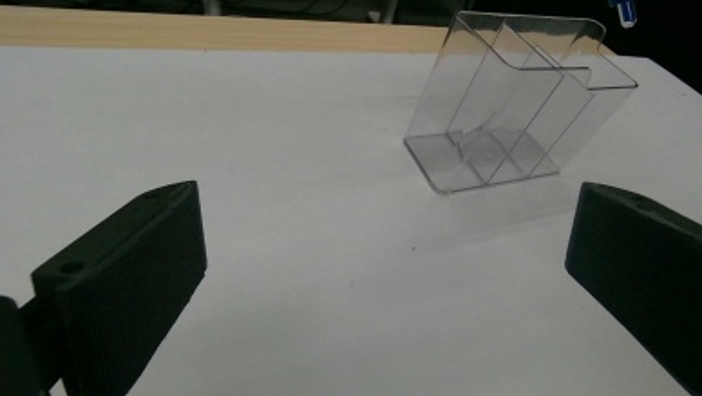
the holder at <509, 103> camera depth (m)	0.219
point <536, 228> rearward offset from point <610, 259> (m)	0.186
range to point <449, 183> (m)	0.269
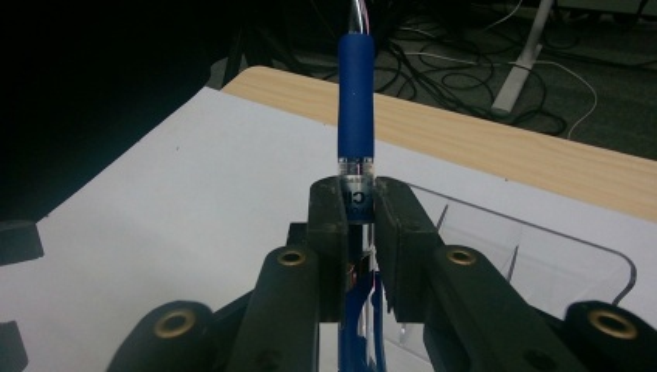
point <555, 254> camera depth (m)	0.256
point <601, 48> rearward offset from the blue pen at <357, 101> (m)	1.362
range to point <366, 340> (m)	0.085
